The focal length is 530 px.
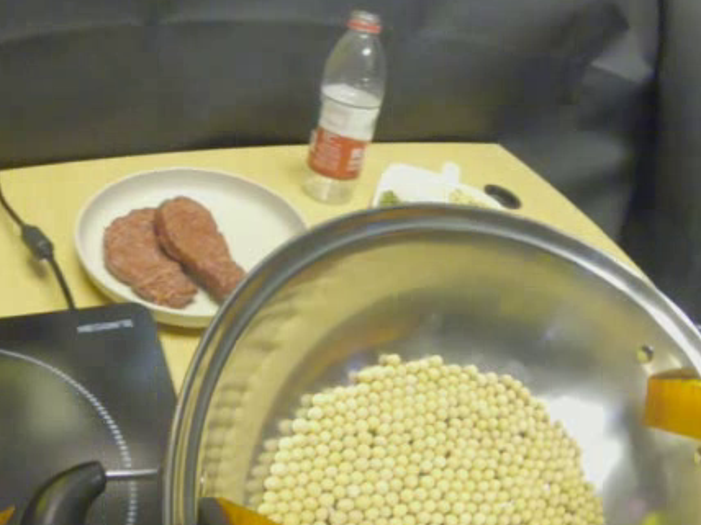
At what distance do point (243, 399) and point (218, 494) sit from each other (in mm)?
43

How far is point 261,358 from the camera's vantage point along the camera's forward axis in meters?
0.201

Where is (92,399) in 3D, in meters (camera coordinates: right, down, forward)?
(-0.140, 0.090, 0.259)

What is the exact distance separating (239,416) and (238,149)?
1.659 feet

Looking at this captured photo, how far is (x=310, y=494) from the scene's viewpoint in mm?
208

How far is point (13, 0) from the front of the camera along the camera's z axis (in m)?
0.368

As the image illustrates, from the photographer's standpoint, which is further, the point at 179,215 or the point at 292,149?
the point at 292,149

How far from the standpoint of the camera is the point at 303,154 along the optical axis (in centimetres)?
65.9

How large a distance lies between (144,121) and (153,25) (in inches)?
5.22

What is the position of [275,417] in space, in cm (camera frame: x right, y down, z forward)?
(-2.9, 7.6, 21.9)

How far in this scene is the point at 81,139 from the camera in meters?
0.516

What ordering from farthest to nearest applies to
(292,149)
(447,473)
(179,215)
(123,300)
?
(292,149) → (179,215) → (123,300) → (447,473)

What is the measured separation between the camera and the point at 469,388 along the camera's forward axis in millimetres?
281

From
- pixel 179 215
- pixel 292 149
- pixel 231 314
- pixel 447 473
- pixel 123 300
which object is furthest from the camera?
pixel 292 149

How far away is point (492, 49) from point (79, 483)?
0.799 metres

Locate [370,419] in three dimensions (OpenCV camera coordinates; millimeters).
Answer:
(15, 84, 248)

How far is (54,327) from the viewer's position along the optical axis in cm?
28.9

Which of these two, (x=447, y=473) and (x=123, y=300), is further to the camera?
(x=123, y=300)

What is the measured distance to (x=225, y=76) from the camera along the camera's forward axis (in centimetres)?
55.8

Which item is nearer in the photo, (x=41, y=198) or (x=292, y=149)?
(x=41, y=198)

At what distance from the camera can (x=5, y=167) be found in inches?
19.06

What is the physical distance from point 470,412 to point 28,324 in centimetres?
27.6

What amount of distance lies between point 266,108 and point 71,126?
237mm
